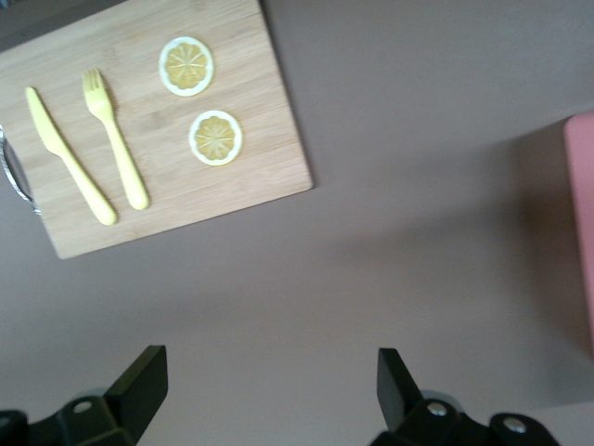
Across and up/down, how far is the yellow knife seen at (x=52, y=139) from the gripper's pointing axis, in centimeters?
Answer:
Left by 27.0 centimeters, up by 12.8 centimeters
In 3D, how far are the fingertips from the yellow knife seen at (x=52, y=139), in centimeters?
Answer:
About 39.7 centimeters
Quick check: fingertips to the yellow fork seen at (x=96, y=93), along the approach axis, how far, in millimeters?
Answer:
About 246 millimeters
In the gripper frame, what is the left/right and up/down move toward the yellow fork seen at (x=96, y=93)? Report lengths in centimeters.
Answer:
Left by 20.7 centimeters, up by 17.5 centimeters
